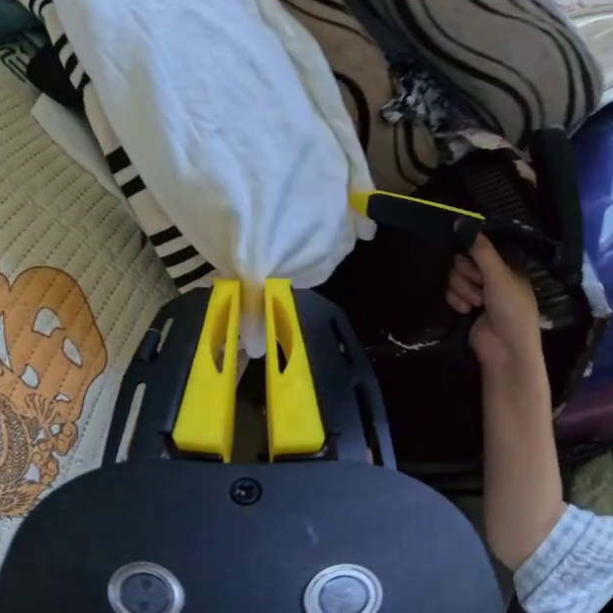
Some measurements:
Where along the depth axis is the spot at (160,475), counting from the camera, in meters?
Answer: It's roughly 0.048 m from the lens.
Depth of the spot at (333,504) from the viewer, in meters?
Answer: Estimated at 0.050 m.
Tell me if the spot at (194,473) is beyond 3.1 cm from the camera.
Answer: Yep.
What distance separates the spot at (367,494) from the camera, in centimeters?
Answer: That's 5.2 cm.
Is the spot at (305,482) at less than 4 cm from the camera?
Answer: Nope.
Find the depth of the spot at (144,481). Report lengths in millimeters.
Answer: About 46 mm.
